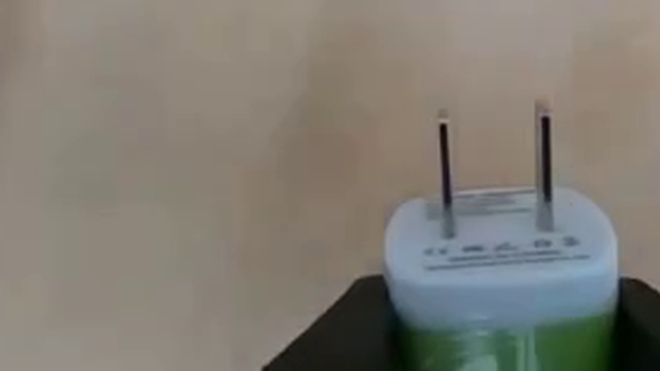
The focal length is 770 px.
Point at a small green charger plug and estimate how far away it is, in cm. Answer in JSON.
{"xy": [502, 339], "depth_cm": 8.8}
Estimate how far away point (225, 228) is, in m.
0.137
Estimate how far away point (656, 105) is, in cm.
14.2
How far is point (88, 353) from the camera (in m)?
0.139
